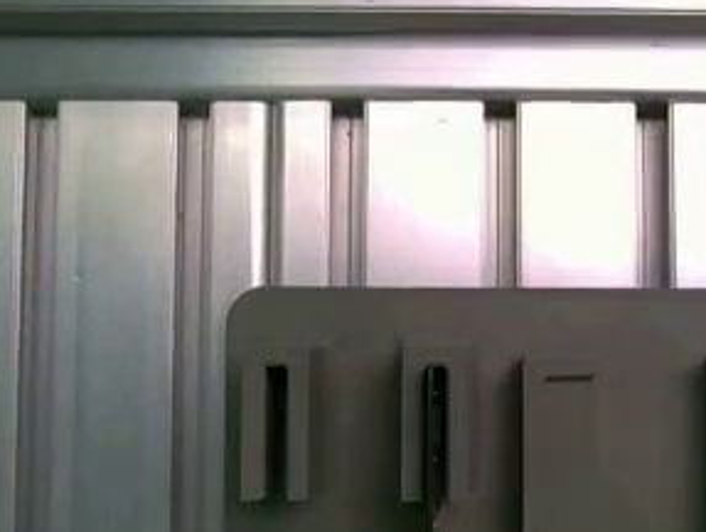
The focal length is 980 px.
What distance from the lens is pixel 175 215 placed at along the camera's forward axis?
256 millimetres

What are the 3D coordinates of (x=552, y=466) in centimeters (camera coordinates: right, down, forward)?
(4.7, 4.8, 22.6)

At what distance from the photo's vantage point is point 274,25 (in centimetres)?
26.1

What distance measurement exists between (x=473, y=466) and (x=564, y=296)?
0.157 feet

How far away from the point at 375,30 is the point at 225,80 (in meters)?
0.041

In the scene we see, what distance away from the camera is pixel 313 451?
23.5cm

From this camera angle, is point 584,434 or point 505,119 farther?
point 505,119

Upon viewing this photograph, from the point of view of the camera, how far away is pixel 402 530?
9.34 inches

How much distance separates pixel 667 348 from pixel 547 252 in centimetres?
3.9

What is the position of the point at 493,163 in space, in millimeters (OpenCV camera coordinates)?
(37, -27, 254)

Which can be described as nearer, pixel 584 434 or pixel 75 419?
pixel 584 434

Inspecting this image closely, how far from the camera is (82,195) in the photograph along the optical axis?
258mm

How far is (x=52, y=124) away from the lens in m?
0.264

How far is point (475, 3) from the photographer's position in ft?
0.828

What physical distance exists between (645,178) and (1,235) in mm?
167

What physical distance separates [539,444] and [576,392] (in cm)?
1.5

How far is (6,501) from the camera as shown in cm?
25.1

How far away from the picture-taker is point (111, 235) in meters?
0.256

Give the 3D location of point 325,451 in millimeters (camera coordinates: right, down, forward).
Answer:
(-6, 46, 240)

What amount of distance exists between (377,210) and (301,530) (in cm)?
8.2
